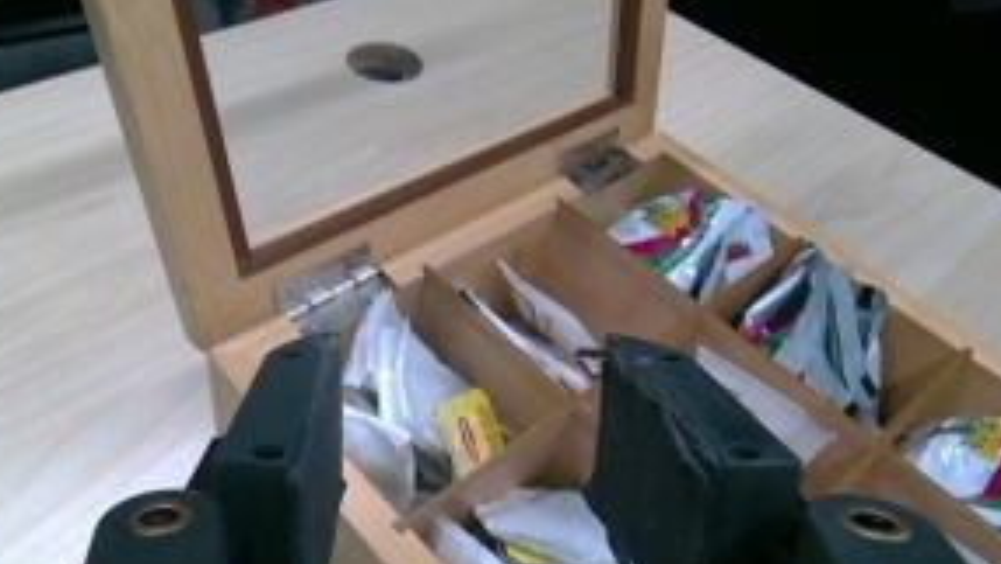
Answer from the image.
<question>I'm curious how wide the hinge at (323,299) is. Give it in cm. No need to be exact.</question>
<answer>2 cm.</answer>
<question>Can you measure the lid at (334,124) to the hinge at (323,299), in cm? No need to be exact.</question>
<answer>6 cm.</answer>
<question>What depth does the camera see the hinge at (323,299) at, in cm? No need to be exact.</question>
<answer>25 cm.</answer>
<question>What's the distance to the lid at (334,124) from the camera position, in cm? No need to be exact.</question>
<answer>25 cm.</answer>
